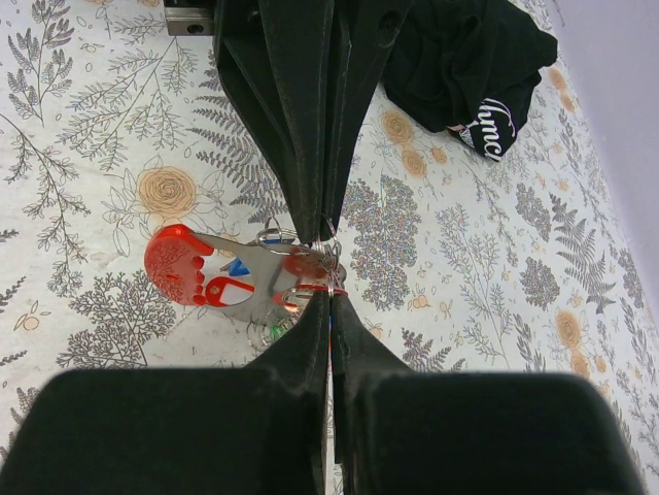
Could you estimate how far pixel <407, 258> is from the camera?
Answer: Maybe 36.6 centimetres.
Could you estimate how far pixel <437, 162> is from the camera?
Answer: Maybe 42.2 centimetres.
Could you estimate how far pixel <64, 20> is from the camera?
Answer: Maybe 28.8 centimetres.
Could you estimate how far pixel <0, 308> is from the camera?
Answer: Maybe 22.4 centimetres.
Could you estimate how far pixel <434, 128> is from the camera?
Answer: Maybe 41.9 centimetres.
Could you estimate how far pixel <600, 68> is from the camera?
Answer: Maybe 59.9 centimetres.
